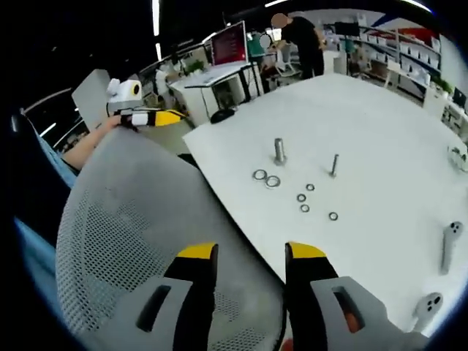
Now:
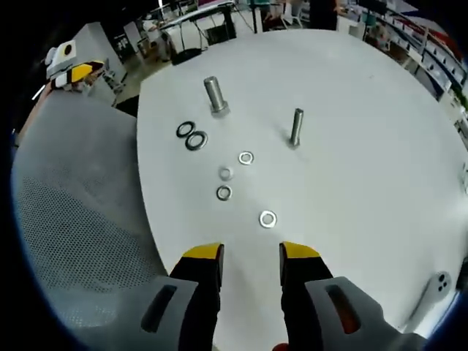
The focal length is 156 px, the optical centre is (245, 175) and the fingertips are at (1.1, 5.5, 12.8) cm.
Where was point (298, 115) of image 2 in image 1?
[336, 158]
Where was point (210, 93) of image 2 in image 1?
[277, 150]
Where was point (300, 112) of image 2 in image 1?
[337, 156]
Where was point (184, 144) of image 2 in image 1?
[263, 185]
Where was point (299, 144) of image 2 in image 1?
[336, 174]
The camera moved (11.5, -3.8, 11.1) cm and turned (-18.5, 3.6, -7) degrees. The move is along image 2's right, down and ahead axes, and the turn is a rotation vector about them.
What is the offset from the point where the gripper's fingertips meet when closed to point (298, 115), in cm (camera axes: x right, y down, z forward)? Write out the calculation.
In image 1: (336, 158)
Lens distortion: too large to triangulate
Depth ≈ 14.2 cm
Right of the camera ≈ 5.4 cm
Down from the camera ≈ -6.0 cm
From the fingertips = (right, down, depth) − fingertips = (5.4, -6.0, 14.2) − (1.1, 5.5, 12.8) = (4.3, -11.5, 1.4) cm
Between the fingers? no
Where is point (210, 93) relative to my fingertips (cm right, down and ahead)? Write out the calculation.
In image 1: (277, 150)
Lens distortion: too large to triangulate
Depth ≈ 19.4 cm
Right of the camera ≈ -4.8 cm
Down from the camera ≈ -11.7 cm
From the fingertips = (right, down, depth) − fingertips = (-4.8, -11.7, 19.4) − (1.1, 5.5, 12.8) = (-5.9, -17.2, 6.6) cm
Between the fingers? no
